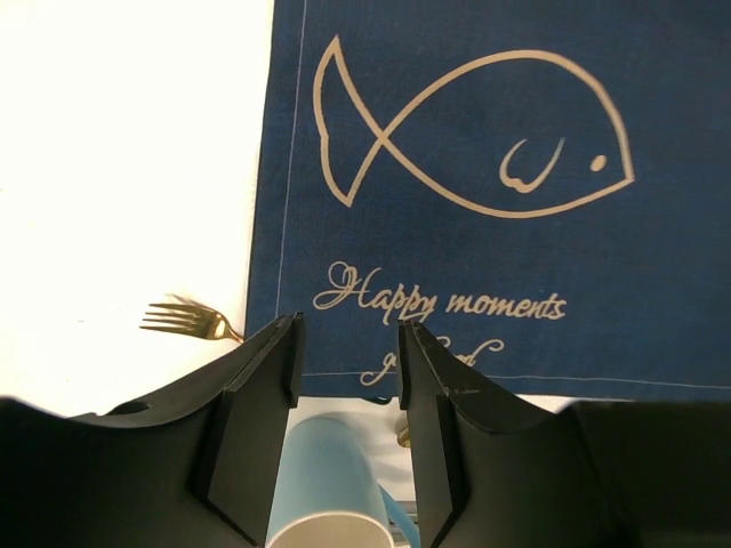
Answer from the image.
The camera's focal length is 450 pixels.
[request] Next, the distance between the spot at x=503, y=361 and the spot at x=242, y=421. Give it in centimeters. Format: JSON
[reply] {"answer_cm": 30.7}
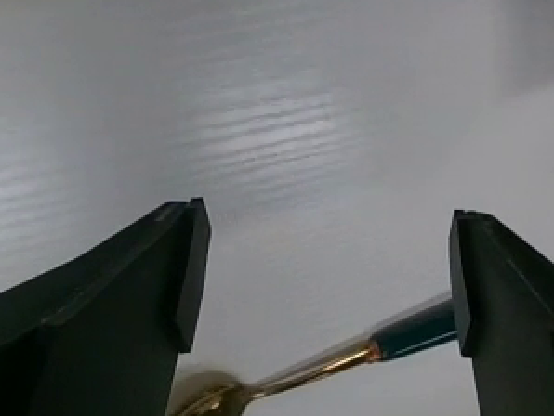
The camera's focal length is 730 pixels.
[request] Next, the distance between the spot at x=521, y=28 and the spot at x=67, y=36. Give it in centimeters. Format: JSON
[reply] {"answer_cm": 16.7}
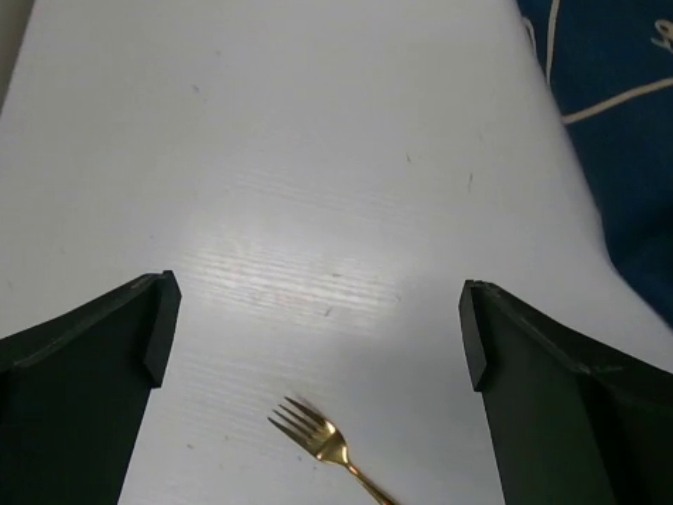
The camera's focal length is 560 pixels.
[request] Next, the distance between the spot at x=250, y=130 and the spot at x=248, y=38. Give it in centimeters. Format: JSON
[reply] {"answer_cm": 7.4}
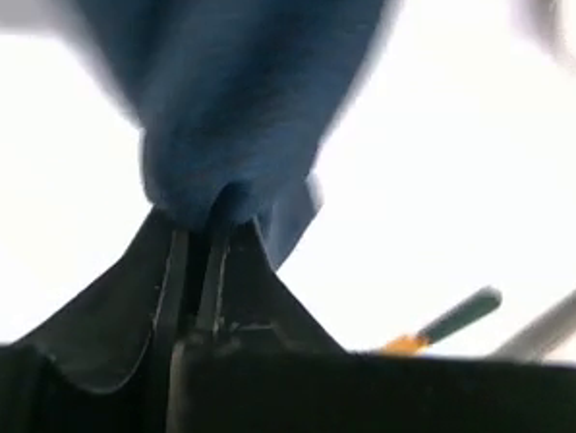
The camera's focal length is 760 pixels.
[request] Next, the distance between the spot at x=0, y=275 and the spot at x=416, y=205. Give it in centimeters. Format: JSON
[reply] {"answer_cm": 23.9}
